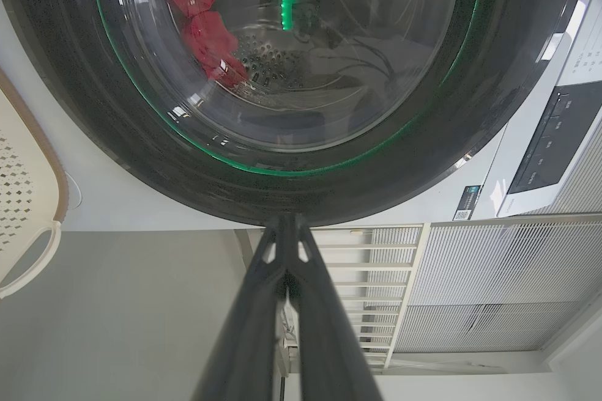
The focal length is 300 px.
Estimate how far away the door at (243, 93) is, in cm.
29.6
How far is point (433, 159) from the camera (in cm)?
32.5
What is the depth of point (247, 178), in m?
0.378
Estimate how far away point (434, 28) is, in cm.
29.2
